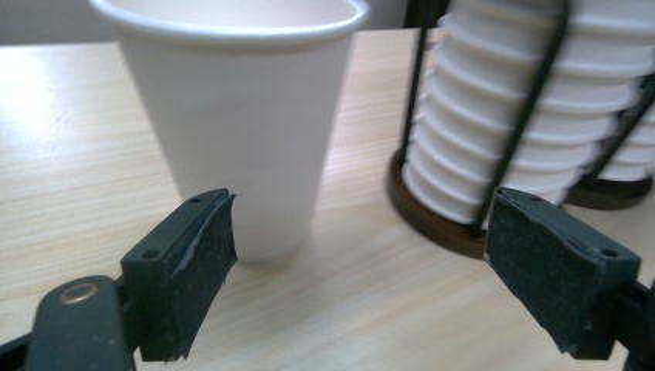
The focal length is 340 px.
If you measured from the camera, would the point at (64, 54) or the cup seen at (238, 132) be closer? the cup seen at (238, 132)
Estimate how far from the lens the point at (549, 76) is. about 11.9 cm
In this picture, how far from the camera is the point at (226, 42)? about 8.8 cm
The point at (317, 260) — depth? about 16.7 cm
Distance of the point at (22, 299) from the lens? about 13.7 cm
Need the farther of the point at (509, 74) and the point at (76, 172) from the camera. the point at (76, 172)
